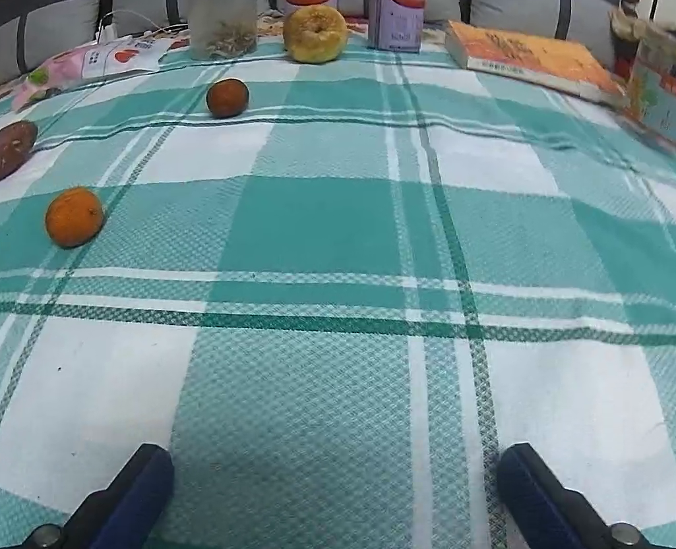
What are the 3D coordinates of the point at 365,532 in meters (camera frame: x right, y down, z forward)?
(0.008, 0.068, 0.092)

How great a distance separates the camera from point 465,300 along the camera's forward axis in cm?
15.3

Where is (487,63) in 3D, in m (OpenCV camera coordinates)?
(0.159, -0.234, 0.378)

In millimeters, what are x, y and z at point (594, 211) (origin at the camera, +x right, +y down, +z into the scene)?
(150, -42, 205)

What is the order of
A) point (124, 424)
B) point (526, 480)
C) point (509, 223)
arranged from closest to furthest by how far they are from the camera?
point (526, 480) < point (124, 424) < point (509, 223)

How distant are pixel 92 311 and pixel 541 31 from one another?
54.04 inches

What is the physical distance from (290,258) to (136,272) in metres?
0.068

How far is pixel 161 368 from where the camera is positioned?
0.128 m

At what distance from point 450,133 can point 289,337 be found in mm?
195

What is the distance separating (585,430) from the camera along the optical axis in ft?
0.369

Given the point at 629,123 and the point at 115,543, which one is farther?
the point at 629,123

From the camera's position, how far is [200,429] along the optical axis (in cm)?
11.3

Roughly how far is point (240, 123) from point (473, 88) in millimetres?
218

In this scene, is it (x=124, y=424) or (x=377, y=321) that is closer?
(x=124, y=424)

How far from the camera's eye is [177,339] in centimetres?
13.7

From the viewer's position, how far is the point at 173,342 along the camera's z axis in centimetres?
13.6

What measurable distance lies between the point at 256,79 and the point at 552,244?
0.963ft

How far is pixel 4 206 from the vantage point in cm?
21.5

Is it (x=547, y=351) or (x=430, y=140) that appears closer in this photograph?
(x=547, y=351)

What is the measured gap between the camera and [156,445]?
0.100 meters

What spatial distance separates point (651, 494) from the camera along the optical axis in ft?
0.304

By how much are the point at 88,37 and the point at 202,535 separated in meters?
1.560

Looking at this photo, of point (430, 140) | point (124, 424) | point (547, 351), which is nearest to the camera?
point (124, 424)
